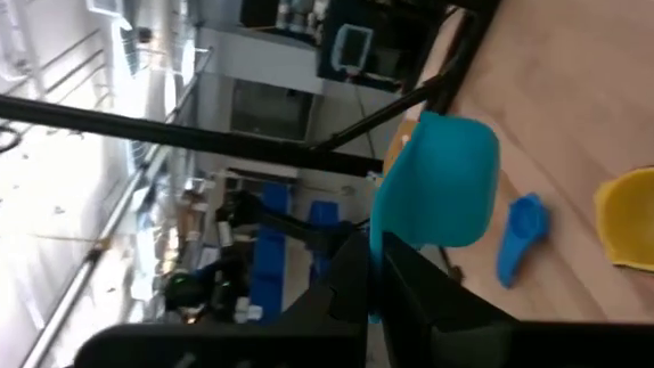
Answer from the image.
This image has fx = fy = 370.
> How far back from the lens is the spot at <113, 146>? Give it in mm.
4180
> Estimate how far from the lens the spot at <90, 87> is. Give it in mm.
3676
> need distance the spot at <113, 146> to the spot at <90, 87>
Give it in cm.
74.1
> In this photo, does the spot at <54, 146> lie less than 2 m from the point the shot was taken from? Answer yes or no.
No
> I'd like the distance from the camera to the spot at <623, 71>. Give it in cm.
35.0
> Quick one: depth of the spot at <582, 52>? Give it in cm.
40.2
